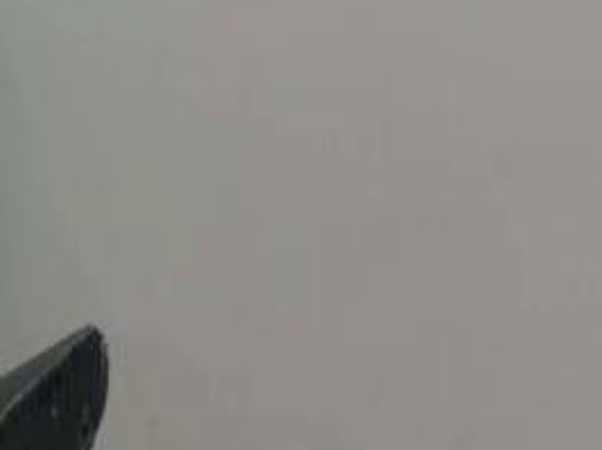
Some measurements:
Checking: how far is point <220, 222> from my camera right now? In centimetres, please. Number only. 36.6
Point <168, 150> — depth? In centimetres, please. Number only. 36.8
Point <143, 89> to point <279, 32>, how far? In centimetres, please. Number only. 6.9
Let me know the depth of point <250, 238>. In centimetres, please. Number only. 36.5
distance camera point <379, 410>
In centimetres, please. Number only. 35.9
